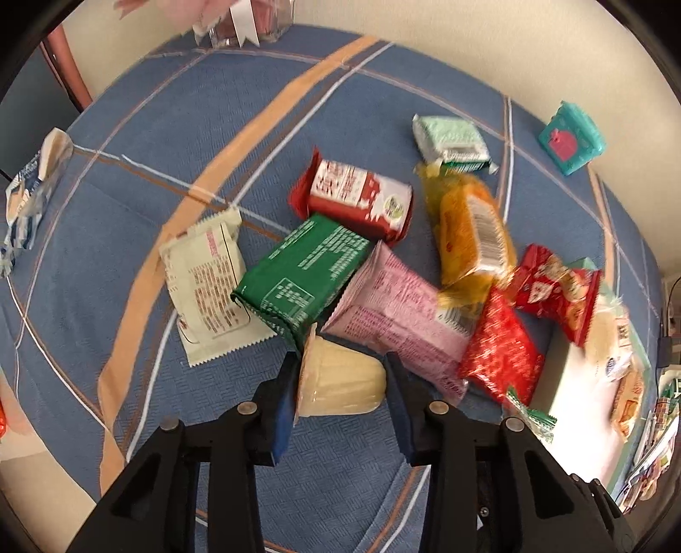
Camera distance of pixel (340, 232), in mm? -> 148
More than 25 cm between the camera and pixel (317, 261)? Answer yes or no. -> no
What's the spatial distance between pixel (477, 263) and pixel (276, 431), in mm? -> 126
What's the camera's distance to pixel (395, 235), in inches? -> 6
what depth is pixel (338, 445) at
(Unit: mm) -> 144
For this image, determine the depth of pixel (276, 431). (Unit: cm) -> 7
